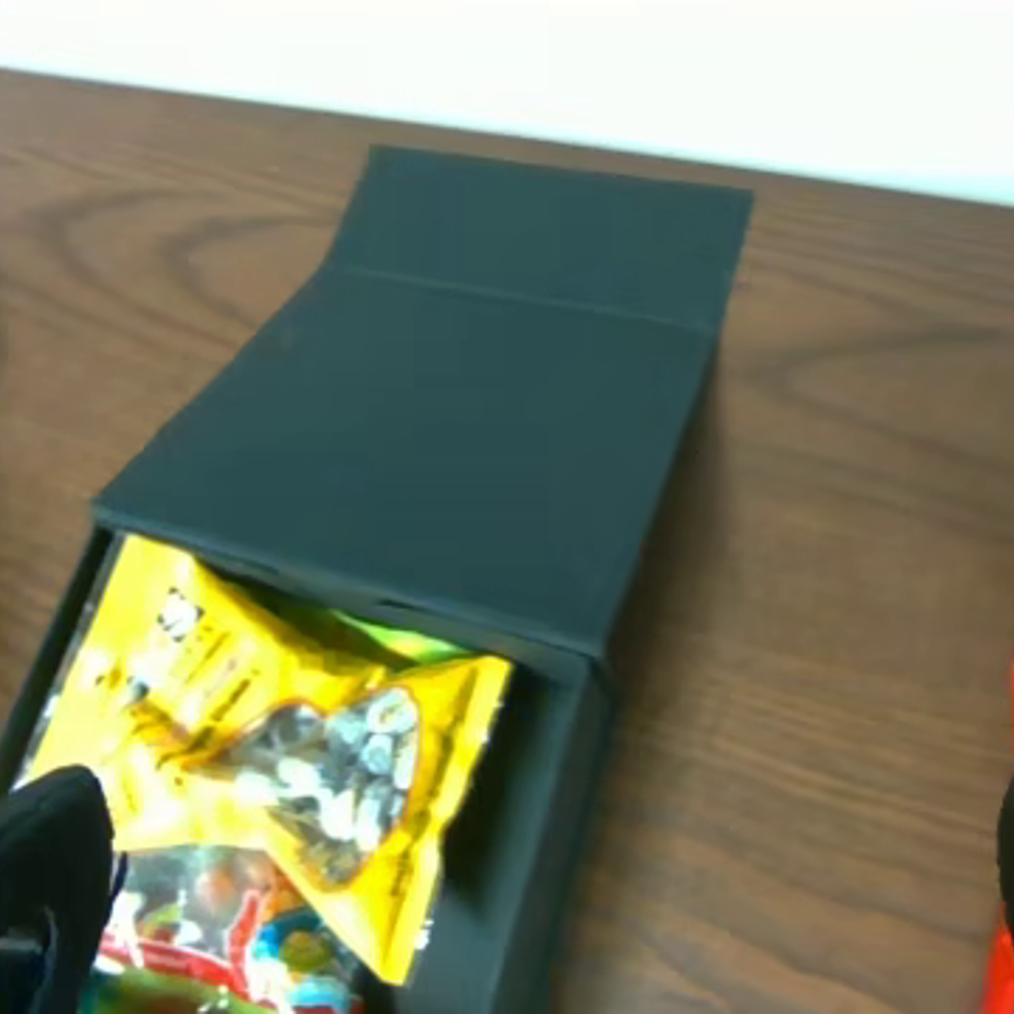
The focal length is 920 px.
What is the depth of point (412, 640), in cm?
35.4
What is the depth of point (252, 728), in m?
0.320
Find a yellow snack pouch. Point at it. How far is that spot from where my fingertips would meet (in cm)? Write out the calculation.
Where the fingertips would meet: at (538, 837), depth ≈ 9.5 cm
Yellow snack pouch: at (288, 747), depth ≈ 31.8 cm
Forward = object depth - fingertip depth = 31.8 - 9.5 = 22.3 cm
Right of the fingertips ≈ -8.8 cm
Down from the fingertips ≈ 5.1 cm
Distance = √(forward² + right² + down²) = √(22.3² + (-8.8)² + 5.1²) = 24.5 cm
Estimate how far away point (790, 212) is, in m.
0.421
